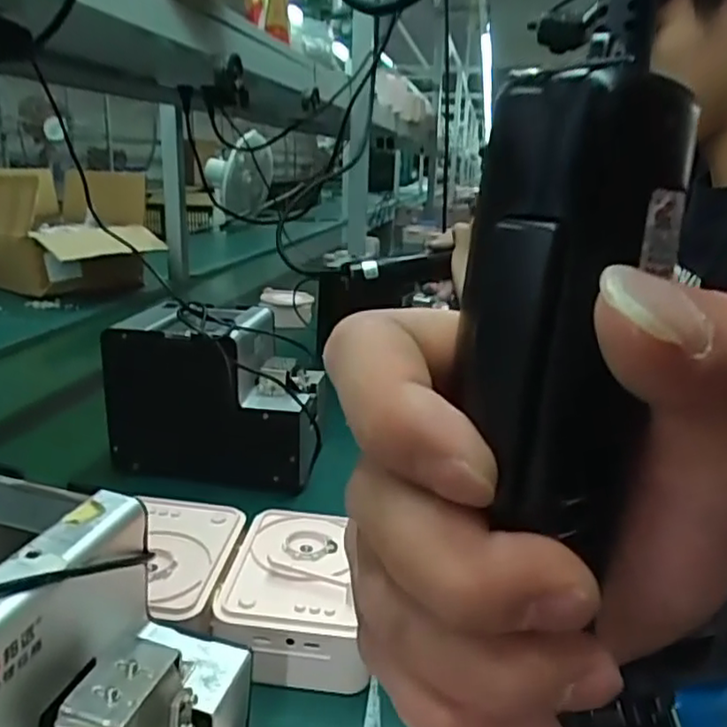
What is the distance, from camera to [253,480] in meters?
0.593

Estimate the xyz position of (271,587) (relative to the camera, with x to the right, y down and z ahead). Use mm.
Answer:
(-58, 140, 408)

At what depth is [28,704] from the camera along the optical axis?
0.252m

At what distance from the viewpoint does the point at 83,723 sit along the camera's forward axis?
0.771 ft

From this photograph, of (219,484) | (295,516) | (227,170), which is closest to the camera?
(295,516)

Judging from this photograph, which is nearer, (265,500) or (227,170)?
(265,500)

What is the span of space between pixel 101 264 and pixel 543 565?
4.511ft

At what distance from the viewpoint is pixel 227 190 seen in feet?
9.019

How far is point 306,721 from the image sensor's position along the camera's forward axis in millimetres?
361

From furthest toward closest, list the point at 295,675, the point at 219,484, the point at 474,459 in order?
the point at 219,484
the point at 295,675
the point at 474,459

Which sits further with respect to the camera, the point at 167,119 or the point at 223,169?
the point at 223,169

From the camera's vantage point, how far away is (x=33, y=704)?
9.96 inches

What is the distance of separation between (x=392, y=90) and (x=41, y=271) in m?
0.976

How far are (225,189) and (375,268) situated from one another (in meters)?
2.169

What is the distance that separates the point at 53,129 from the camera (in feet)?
6.574

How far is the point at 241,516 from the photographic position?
47.9 centimetres

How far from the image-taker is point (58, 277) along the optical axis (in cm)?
133.8

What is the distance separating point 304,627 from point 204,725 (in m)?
0.111

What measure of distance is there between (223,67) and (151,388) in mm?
404

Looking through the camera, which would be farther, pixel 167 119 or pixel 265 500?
pixel 167 119

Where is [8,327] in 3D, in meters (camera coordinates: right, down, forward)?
(-0.634, -0.064, 1.168)

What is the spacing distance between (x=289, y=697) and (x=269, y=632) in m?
0.041

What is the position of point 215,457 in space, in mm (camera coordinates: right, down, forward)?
(-133, 85, 587)
